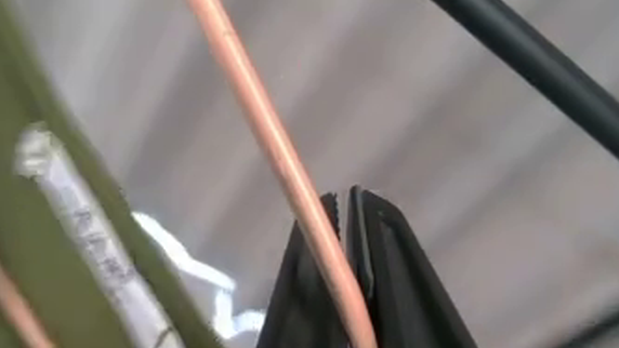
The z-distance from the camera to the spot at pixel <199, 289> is 144.1 centimeters.
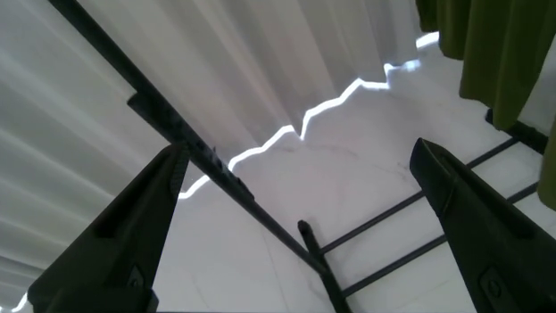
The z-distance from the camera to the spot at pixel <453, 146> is 93.2 centimeters.
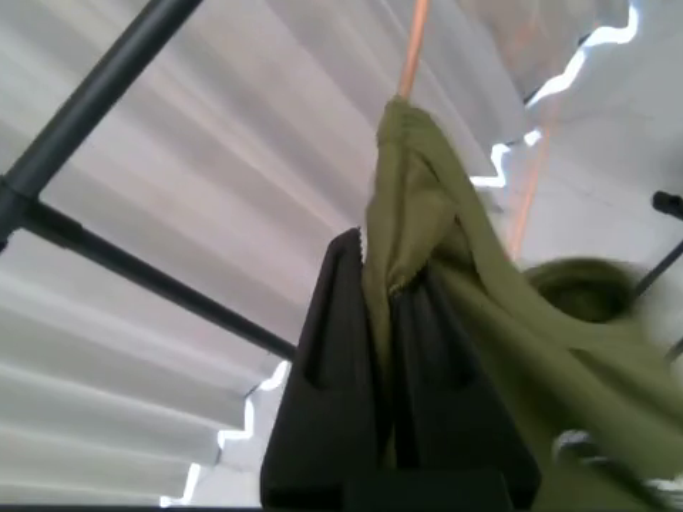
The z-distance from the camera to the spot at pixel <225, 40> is 98.2 centimeters.
